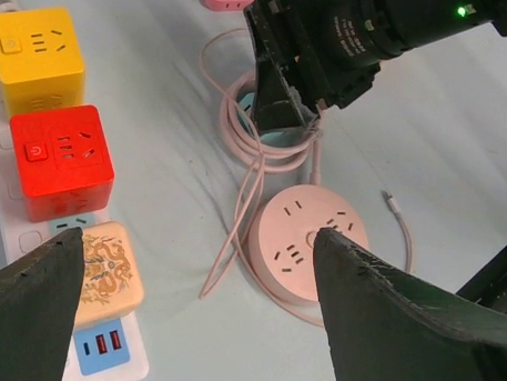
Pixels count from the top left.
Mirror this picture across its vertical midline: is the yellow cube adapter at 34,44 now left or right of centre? right
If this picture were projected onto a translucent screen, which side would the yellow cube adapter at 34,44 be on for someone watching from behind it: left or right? right
